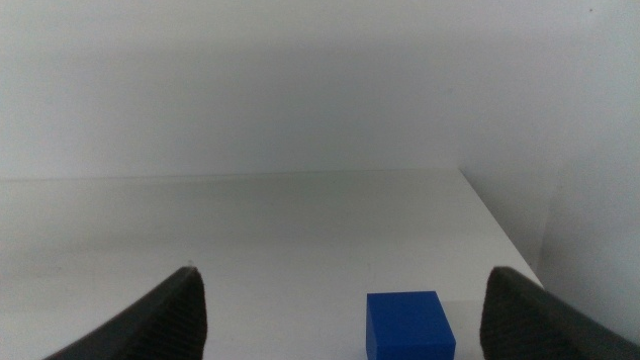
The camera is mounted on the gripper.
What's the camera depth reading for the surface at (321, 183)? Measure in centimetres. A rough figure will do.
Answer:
63
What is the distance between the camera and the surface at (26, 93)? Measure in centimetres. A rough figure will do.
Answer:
59
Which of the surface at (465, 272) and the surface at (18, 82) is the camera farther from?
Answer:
surface at (18, 82)
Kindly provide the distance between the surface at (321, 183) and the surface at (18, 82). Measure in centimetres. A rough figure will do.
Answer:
41
